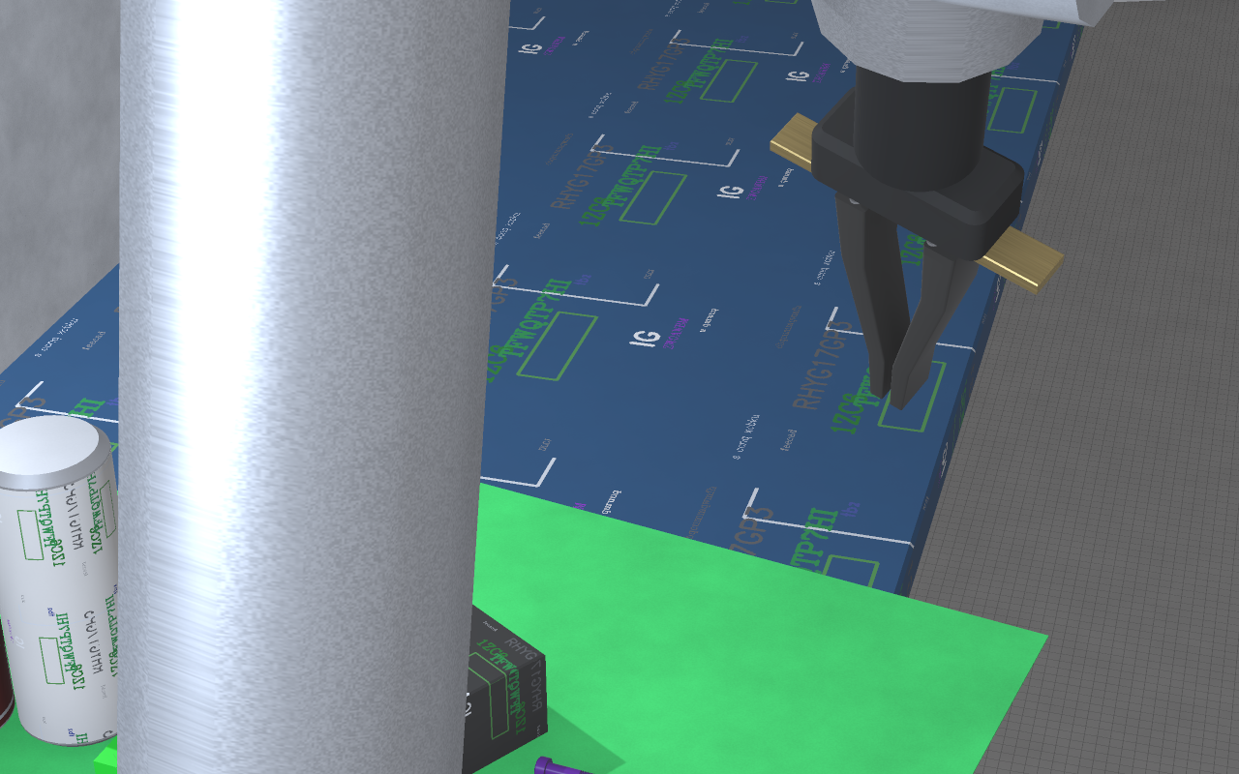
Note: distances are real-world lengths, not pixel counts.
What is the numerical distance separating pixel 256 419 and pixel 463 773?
0.49 metres

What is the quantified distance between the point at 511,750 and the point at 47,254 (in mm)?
814

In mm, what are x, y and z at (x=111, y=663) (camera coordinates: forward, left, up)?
(912, 208, -113)

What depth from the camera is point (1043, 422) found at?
2.93m

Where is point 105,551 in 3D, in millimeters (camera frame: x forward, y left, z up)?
(889, 205, -66)

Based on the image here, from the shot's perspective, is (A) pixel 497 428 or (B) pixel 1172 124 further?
(B) pixel 1172 124

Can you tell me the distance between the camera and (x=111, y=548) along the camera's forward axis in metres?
0.89

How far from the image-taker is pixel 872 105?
761 millimetres

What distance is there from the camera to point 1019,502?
9.068 ft

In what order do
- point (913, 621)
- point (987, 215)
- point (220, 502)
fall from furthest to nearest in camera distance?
point (913, 621)
point (987, 215)
point (220, 502)

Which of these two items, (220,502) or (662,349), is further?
(662,349)

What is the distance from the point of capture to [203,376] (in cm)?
44.2

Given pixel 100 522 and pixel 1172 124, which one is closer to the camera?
pixel 100 522

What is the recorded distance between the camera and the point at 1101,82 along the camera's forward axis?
3.93 meters

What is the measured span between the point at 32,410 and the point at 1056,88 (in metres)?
0.74

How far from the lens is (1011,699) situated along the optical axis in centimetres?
95.0

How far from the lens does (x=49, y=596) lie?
884mm

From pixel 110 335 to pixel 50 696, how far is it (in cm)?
36.6

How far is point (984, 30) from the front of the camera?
2.293 feet

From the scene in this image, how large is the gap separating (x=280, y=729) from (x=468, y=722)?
436 millimetres

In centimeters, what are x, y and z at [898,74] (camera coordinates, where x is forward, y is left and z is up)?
(71.5, -9.0, 10.0)

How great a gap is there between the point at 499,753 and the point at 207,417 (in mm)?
495

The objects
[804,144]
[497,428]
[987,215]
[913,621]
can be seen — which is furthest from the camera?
[497,428]
